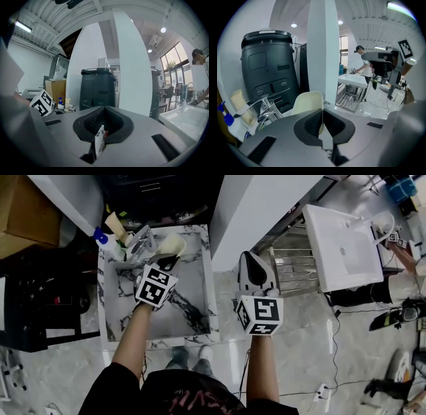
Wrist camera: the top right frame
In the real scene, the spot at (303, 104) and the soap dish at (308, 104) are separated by 1.7 centimeters, point to point.
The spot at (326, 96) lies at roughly 40.3 centimeters from the camera.
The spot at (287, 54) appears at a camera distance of 37.8 centimeters.
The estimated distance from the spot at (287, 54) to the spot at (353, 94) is 163.6 centimeters.
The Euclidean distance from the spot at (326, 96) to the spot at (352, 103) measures 99.7 centimeters.
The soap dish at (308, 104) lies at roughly 13.8 centimeters from the camera.
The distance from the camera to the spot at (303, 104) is 13.9 centimeters.
